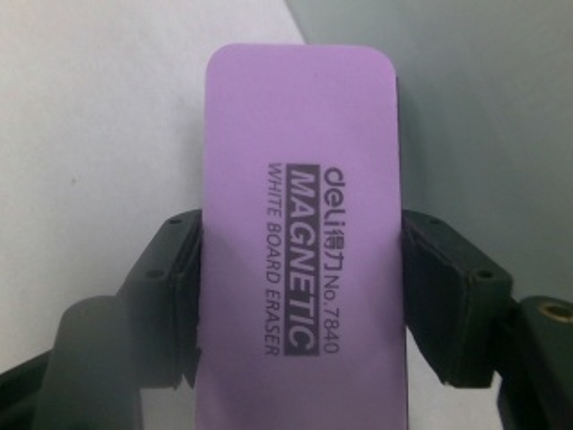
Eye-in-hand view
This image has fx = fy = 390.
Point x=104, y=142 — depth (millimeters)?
Approx. 136 mm.
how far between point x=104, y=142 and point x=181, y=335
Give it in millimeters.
Approx. 92 mm.
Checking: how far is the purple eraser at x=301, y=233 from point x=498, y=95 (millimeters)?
Approx. 62 mm.
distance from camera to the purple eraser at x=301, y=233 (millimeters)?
Approx. 85 mm.
